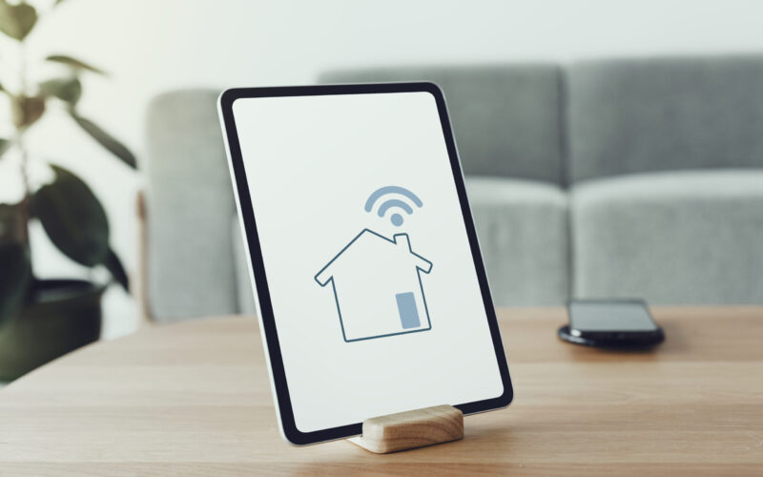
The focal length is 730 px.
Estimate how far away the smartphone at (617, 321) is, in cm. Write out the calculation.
Opposite edges: (557, 332), (664, 332)
True span across the line of sight ~ 9.5 cm
Span in pixels = 664 - 557 = 107 px
Depth = focal length * true span / span in pixels = 730 * 9.5 / 107 = 64.8 cm
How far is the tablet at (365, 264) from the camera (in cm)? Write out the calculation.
Opposite edges: (282, 87), (352, 439)
True span across the line of sight ~ 23.0 cm
Span in pixels = sqrt((352 - 282)**2 + (439 - 87)**2) = 359 px
Depth = focal length * true span / span in pixels = 730 * 23.0 / 359 = 46.8 cm
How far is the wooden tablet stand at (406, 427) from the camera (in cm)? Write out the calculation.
Opposite edges: (348, 440), (464, 419)
True span across the line of sight ~ 6.7 cm
Span in pixels = sqrt((464 - 348)**2 + (440 - 419)**2) = 118 px
Depth = focal length * true span / span in pixels = 730 * 6.7 / 118 = 41.4 cm
